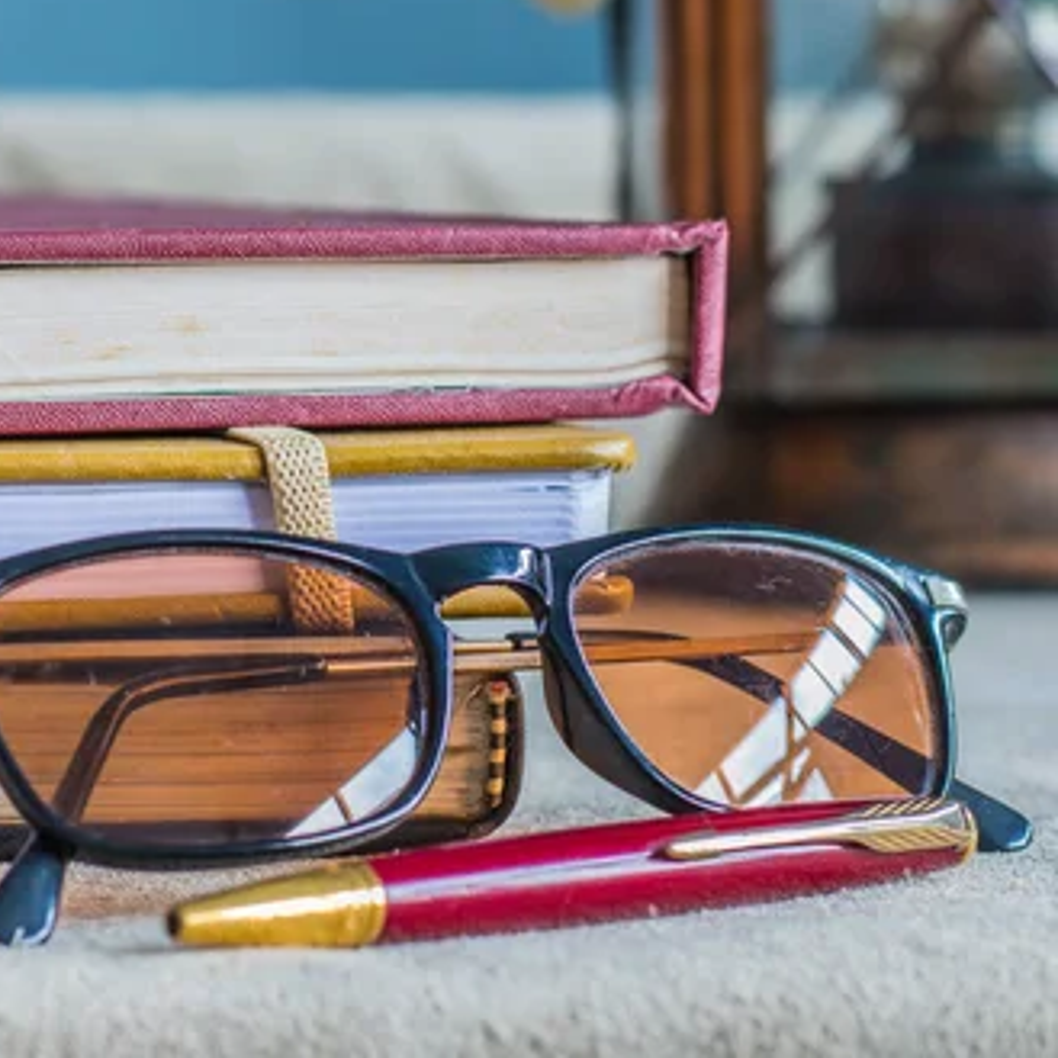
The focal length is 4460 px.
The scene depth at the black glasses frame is 530 mm.
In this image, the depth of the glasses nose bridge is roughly 532 mm.
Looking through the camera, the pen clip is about 526 mm away.
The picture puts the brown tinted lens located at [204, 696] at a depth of 531 mm.
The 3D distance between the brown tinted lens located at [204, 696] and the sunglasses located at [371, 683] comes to 20 mm.
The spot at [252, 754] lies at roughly 529 mm from the camera.
